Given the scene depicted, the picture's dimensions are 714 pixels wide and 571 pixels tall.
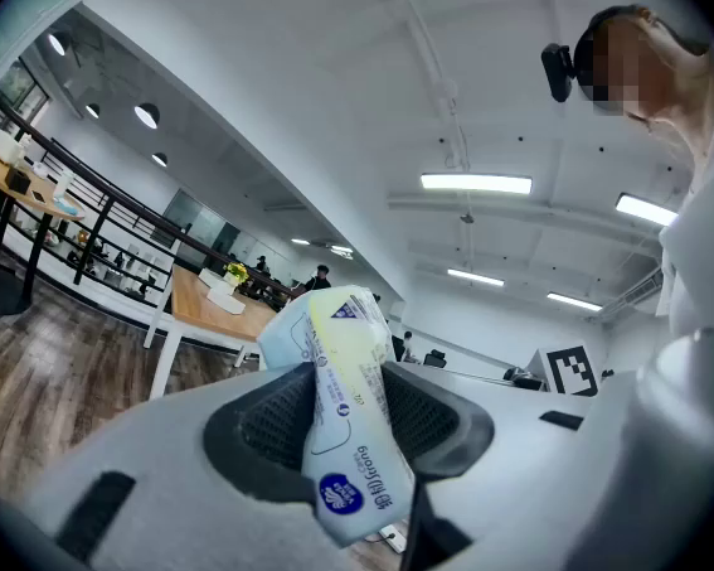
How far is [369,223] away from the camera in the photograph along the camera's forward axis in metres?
3.515

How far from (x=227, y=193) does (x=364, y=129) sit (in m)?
5.678

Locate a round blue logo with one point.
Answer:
[344, 493]

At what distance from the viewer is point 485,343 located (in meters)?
4.367

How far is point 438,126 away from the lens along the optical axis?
6.553 feet

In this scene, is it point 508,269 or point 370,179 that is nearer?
point 370,179

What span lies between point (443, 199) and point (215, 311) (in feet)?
12.104

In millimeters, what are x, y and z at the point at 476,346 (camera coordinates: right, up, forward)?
(3097, -1597, 4453)

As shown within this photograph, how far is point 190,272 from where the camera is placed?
1.233 m

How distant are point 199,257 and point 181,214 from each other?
1746mm

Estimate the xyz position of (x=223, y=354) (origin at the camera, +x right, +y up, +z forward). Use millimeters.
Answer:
(-1489, -810, 1816)

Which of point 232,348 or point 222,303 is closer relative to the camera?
point 222,303

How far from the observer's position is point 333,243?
20.677 feet

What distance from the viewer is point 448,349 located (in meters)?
4.770

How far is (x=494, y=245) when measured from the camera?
3.461 metres

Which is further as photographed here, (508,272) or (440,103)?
(508,272)

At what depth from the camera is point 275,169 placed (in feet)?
6.160

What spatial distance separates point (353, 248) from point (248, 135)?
7.780 feet
